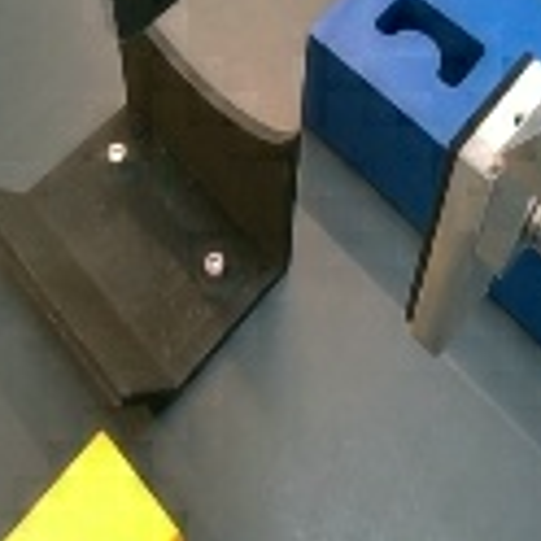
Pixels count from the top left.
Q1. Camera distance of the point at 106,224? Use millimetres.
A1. About 344 millimetres.

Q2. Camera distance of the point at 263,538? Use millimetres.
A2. About 286 millimetres.

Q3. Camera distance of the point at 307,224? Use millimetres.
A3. About 358 millimetres.

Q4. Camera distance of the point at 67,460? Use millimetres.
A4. About 297 millimetres.

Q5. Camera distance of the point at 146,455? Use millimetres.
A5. About 300 millimetres.

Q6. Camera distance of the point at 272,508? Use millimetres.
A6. About 292 millimetres.

